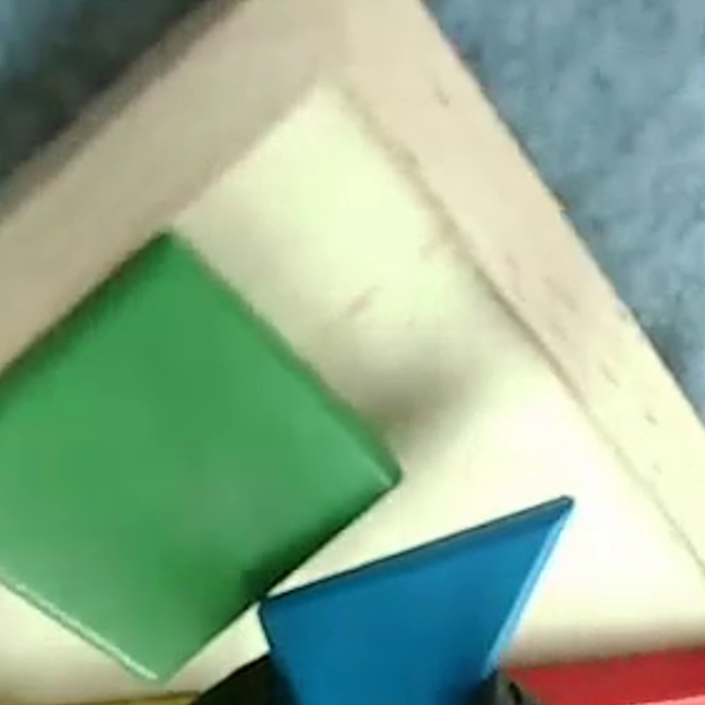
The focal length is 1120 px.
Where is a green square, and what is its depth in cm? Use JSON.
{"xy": [138, 478], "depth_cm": 10.1}
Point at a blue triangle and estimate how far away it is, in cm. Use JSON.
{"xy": [413, 626], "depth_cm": 11.0}
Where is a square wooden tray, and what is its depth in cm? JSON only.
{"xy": [576, 316], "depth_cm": 11.2}
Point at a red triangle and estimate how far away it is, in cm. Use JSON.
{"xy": [626, 701], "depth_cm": 14.2}
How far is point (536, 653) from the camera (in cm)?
14.4
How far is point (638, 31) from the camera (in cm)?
10.8
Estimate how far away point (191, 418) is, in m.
0.100
